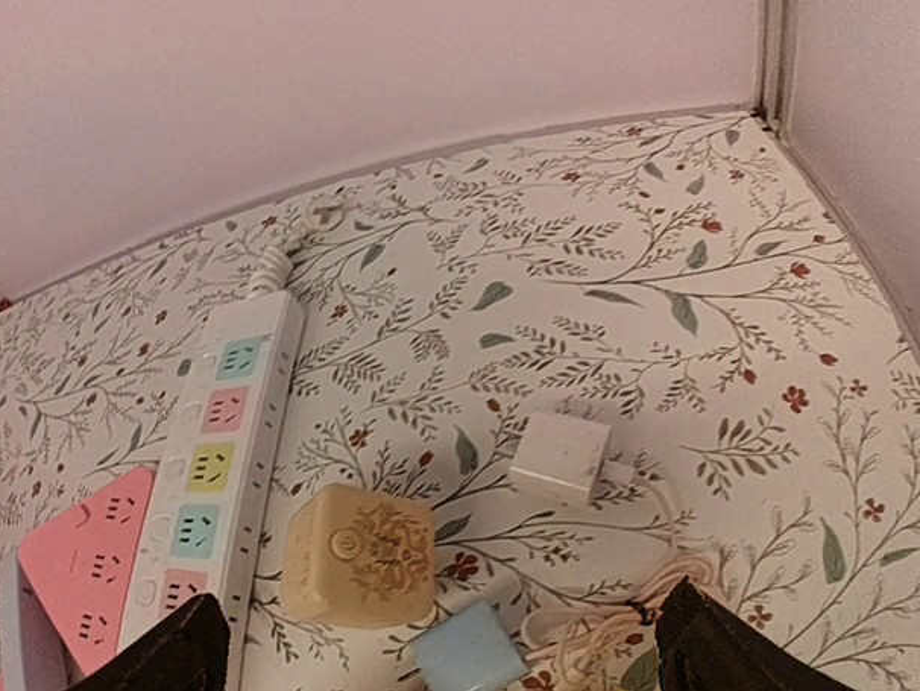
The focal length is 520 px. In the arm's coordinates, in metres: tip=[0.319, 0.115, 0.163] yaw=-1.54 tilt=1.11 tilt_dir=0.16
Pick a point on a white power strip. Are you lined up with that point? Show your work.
White power strip: at (202, 523)
Spot straight below the gripper: (526, 663)
Offset right in the picture ≈ -0.180 m
Offset up in the picture ≈ 0.079 m
Picture right, in the arm's axes = (cos(yaw), sin(yaw)) = (cos(-1.54), sin(-1.54)) = (0.031, -1.000)
Picture up, in the arm's axes = (-sin(yaw), cos(yaw)) = (1.000, 0.031)
Move = offset right × picture right + offset up × picture up = -0.180 × (0.031, -1.000) + 0.079 × (1.000, 0.031) = (0.073, 0.182) m
New position = tip + move = (0.319, 0.115) + (0.073, 0.182) = (0.392, 0.297) m
Distance to move = √(0.073² + 0.182²) = 0.196 m
Lined up (within 0.02 m)? 0.196 ≥ 0.02, so no
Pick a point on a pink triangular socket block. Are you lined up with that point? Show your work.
Pink triangular socket block: at (78, 558)
Spot straight below the gripper: (526, 663)
Offset right in the picture ≈ -0.285 m
Offset up in the picture ≈ 0.051 m
Picture right, in the arm's axes = (cos(yaw), sin(yaw)) = (cos(-1.54), sin(-1.54)) = (0.031, -1.000)
Picture up, in the arm's axes = (-sin(yaw), cos(yaw)) = (1.000, 0.031)
Move = offset right × picture right + offset up × picture up = -0.285 × (0.031, -1.000) + 0.051 × (1.000, 0.031) = (0.042, 0.287) m
New position = tip + move = (0.319, 0.115) + (0.042, 0.287) = (0.361, 0.402) m
Distance to move = √(0.042² + 0.287²) = 0.290 m
Lined up (within 0.02 m)? 0.290 ≥ 0.02, so no
